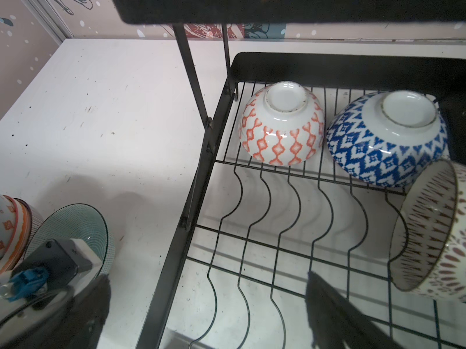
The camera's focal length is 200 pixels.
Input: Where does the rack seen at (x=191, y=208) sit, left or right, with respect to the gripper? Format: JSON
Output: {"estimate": "left"}
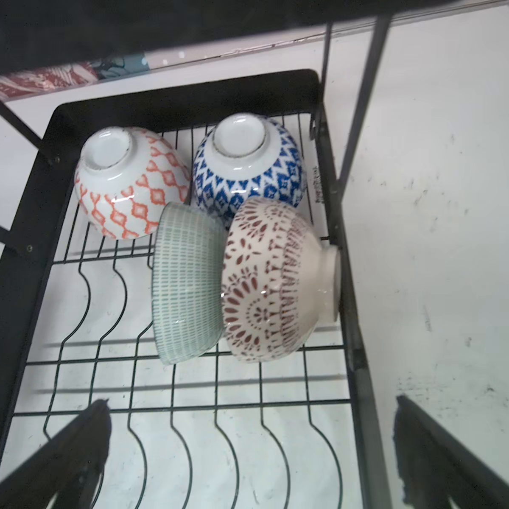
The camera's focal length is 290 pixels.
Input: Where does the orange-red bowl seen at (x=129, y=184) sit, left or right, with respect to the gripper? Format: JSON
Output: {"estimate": "left"}
